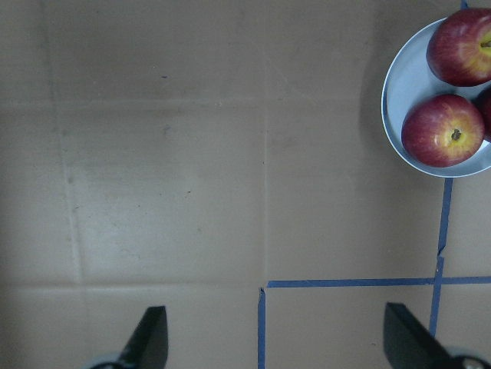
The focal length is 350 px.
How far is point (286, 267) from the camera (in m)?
0.47
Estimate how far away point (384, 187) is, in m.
0.45
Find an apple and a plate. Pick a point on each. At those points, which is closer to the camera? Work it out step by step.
Apple: at (442, 134), depth ≈ 36.4 cm
Plate: at (410, 84), depth ≈ 41.7 cm
Depths: 36.4 < 41.7
Closer: apple
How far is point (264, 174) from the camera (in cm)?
44.4
